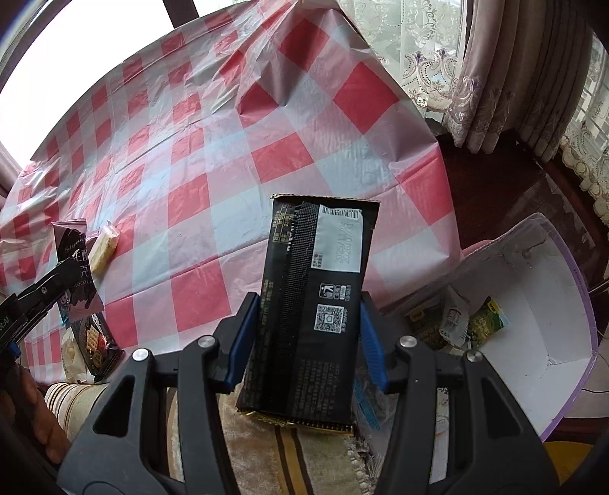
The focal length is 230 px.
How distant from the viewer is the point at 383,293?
0.512ft

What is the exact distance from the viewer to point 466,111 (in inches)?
27.96

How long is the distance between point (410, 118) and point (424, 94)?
877 mm

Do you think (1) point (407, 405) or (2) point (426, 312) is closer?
(1) point (407, 405)

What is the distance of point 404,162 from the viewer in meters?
0.19

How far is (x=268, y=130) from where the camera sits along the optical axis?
0.26 metres

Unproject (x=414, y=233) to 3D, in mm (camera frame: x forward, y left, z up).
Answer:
(172, -83, 3)

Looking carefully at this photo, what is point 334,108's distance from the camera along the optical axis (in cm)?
22.1

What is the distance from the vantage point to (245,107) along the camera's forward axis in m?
0.28

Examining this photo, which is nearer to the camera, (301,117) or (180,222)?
(180,222)

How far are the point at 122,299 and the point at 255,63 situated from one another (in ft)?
1.09

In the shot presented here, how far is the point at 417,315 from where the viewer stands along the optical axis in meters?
0.26

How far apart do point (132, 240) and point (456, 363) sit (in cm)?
30.7

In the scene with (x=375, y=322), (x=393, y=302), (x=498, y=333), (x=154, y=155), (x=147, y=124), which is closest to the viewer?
(x=375, y=322)

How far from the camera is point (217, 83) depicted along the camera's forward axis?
1.016ft

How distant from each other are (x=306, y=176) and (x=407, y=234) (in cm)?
10.6

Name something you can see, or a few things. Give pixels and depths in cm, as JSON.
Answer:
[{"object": "black snack pack", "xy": [312, 305], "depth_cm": 10.9}]

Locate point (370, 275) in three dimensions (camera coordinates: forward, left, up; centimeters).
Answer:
(16.3, -4.5, -2.8)
